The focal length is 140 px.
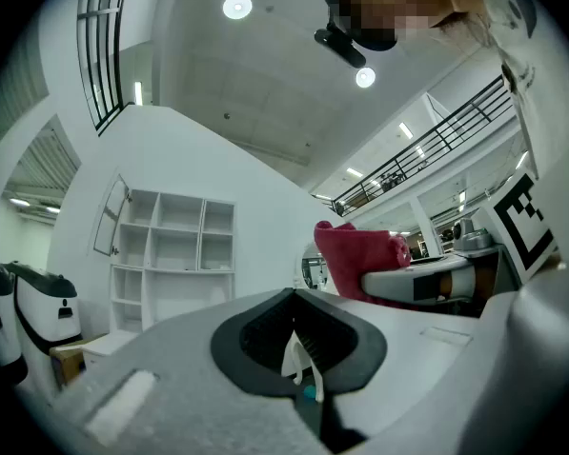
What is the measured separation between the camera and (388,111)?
2.744 meters

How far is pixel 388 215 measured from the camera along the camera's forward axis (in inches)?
141.47

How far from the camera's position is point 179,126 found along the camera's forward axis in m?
1.491

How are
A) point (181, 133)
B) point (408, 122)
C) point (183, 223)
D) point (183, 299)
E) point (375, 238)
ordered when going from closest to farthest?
point (375, 238), point (183, 299), point (183, 223), point (181, 133), point (408, 122)

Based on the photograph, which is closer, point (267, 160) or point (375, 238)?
point (375, 238)

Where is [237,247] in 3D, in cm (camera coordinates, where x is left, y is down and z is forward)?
(46.0, 19.4, 138.2)

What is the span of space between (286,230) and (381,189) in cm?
354.7

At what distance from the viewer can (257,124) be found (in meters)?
3.916

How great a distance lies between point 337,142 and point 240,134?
3.402 m

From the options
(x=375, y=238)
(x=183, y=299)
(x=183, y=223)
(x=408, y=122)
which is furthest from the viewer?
(x=408, y=122)

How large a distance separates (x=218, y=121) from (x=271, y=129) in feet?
5.548

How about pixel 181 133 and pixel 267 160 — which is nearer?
pixel 181 133

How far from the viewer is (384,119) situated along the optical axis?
114.20 inches

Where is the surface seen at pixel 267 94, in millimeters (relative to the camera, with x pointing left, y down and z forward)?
(518, -3690, 3089)

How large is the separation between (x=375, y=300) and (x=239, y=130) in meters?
5.301

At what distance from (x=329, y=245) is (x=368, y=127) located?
16.788 ft

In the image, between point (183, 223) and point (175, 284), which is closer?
point (175, 284)

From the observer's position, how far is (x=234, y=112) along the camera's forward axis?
3433 millimetres

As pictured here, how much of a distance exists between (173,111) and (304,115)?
3683 mm

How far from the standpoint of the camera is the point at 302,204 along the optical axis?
201.4 centimetres

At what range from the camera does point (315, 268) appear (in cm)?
164.9

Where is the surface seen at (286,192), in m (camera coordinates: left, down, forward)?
(-0.025, -0.482, 1.946)

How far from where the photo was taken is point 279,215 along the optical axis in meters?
1.751
